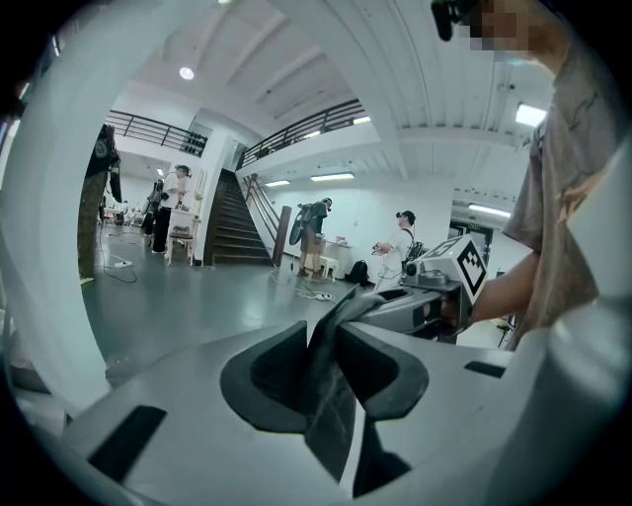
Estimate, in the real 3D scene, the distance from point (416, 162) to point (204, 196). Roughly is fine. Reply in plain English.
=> Straight-line distance, point (416, 162) to point (204, 196): 372 cm.
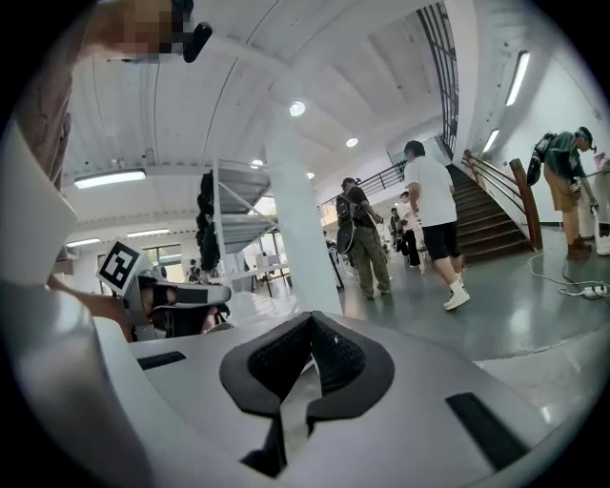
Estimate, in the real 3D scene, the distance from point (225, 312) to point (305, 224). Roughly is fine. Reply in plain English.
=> Straight-line distance, point (225, 312) to point (305, 224): 95 cm.
